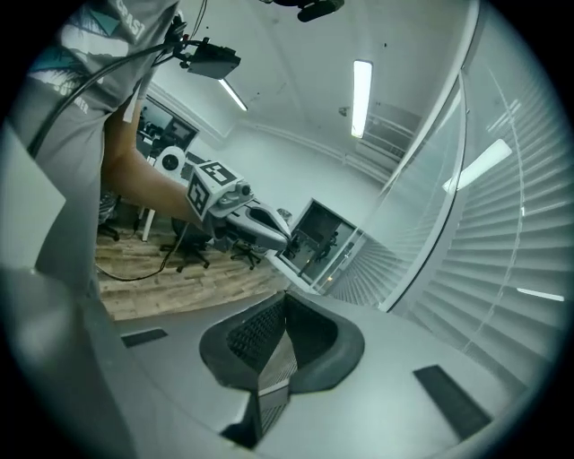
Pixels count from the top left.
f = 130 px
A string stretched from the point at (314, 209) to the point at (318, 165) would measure 107 centimeters.
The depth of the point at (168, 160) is 111 centimeters.
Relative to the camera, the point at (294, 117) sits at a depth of 304 centimeters.
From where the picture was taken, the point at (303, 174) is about 314 centimeters away.
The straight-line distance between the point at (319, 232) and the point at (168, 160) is 298 centimeters.
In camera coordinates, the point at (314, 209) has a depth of 315 centimeters.
